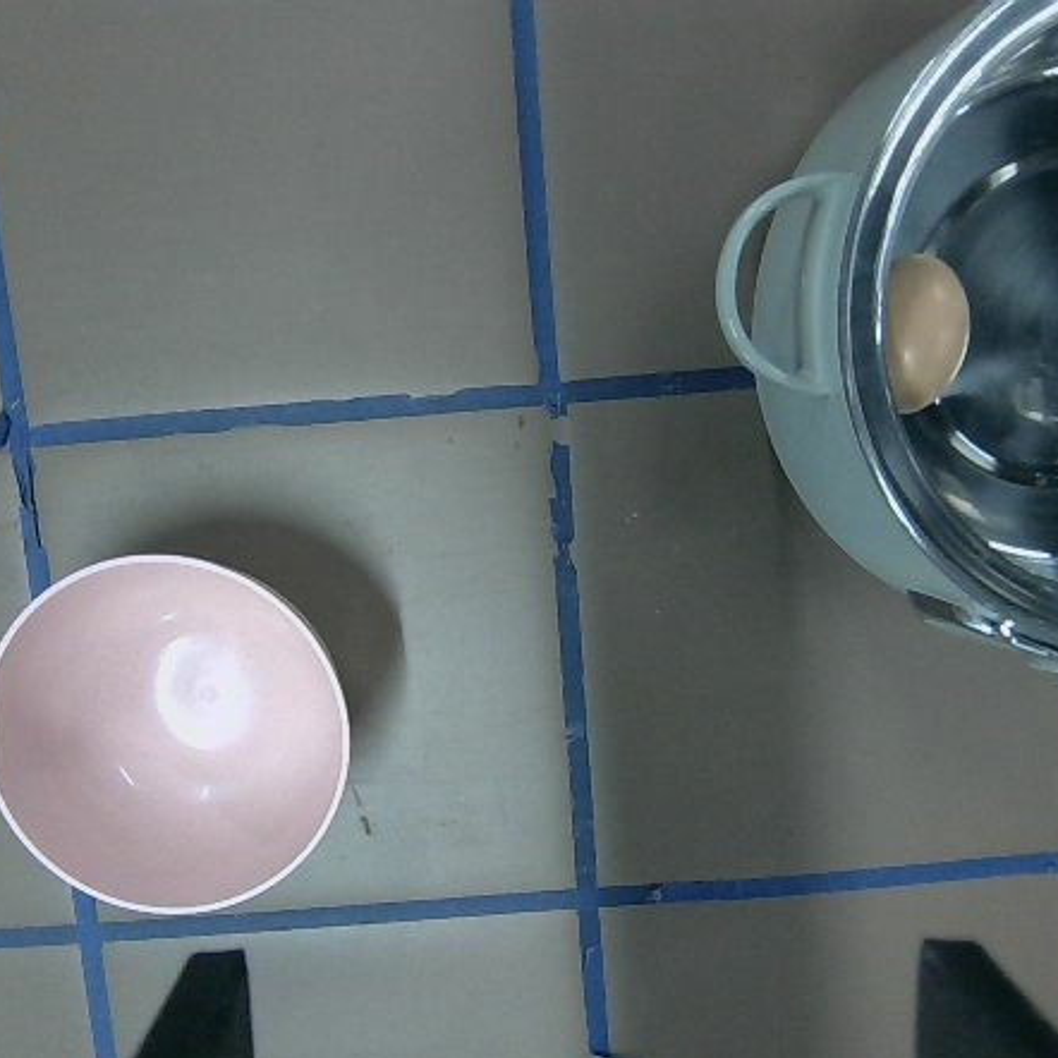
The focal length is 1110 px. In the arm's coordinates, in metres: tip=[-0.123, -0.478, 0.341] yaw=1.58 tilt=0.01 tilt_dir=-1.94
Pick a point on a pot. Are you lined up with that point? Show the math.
Pot: pixel (1054, 149)
Where the gripper would land: (527, 620)
Gap right in the picture ≈ 0.211 m
Gap up in the picture ≈ 0.191 m
Picture right, in the arm's axes = (cos(yaw), sin(yaw)) = (cos(1.58), sin(1.58)) = (-0.009, 1.000)
Picture up, in the arm's axes = (-sin(yaw), cos(yaw)) = (-1.000, -0.009)
Move = gap right × picture right + gap up × picture up = 0.211 × (-0.009, 1.000) + 0.191 × (-1.000, -0.009) = (-0.193, 0.209) m
Goal = tip + move = (-0.123, -0.478) + (-0.193, 0.209) = (-0.316, -0.269) m
Distance to move = √((-0.193)² + 0.209²) = 0.284 m
Lined up (within 0.02 m)? 0.284 ≥ 0.02, so no
